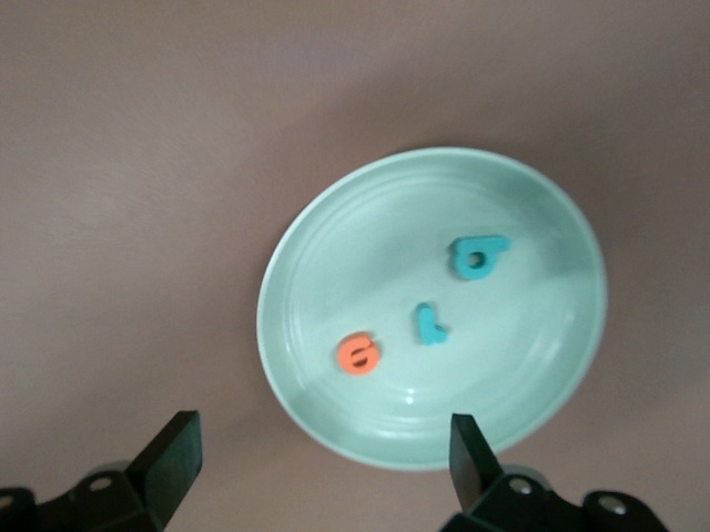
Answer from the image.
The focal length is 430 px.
please estimate depth for the point at (397, 420)
In centimetres, please.
28.4 centimeters.
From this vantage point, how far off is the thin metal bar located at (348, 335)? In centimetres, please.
Not found.
Report the depth value at the point at (680, 468). In centimetres, please.
32.2 centimeters.
Give the pixel coordinates of a green plate.
(488, 366)
